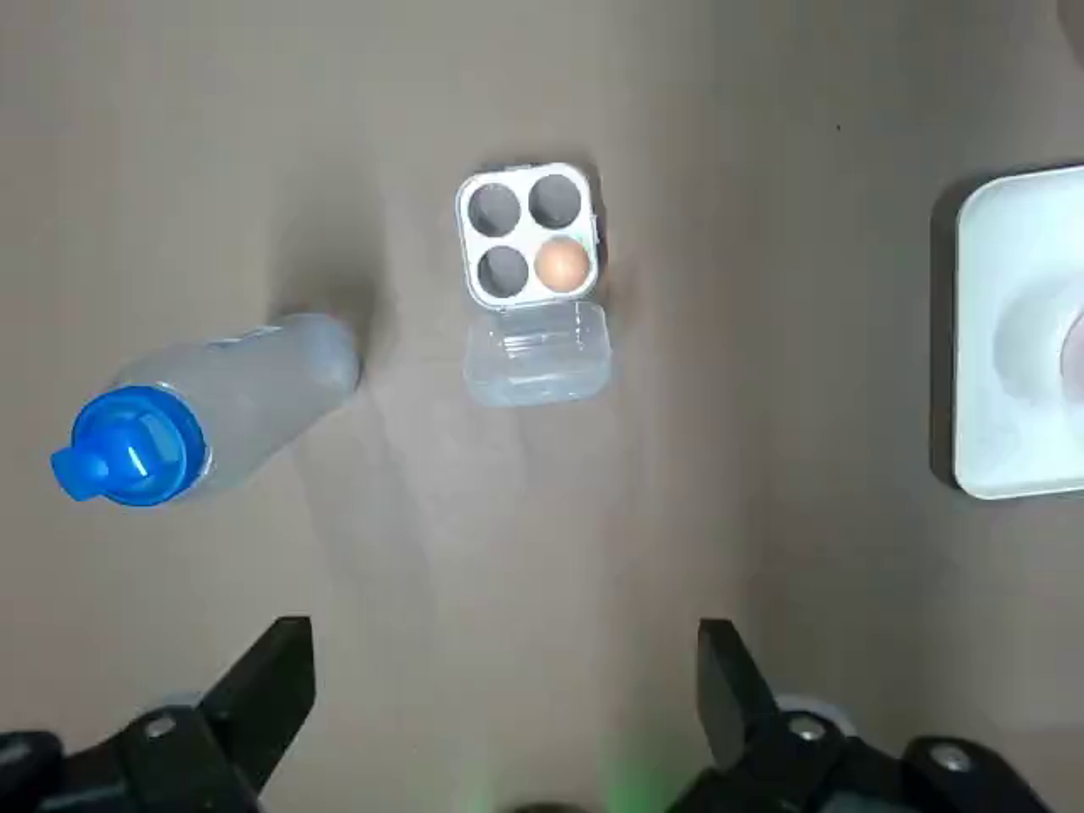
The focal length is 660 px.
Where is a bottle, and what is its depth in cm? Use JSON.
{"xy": [202, 417], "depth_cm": 34.1}
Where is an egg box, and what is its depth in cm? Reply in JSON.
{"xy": [529, 237], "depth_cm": 50.4}
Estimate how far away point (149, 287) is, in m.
0.552
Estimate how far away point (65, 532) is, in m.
0.610
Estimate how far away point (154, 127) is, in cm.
52.0
